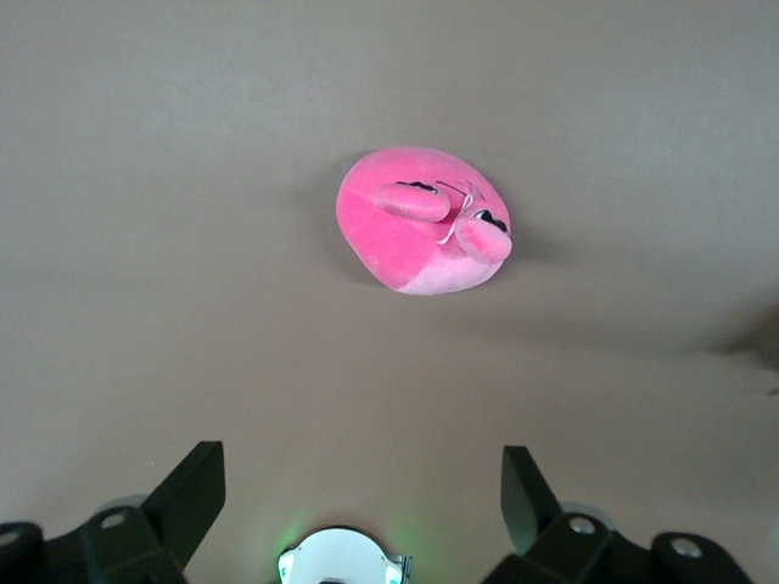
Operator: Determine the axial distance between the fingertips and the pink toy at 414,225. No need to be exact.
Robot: around 26 cm
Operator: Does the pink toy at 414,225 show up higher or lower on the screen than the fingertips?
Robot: higher
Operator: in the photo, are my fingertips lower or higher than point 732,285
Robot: lower
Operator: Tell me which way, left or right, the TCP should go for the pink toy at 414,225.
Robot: right
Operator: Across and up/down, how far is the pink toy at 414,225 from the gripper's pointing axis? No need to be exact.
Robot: 3 cm to the right, 10 cm up
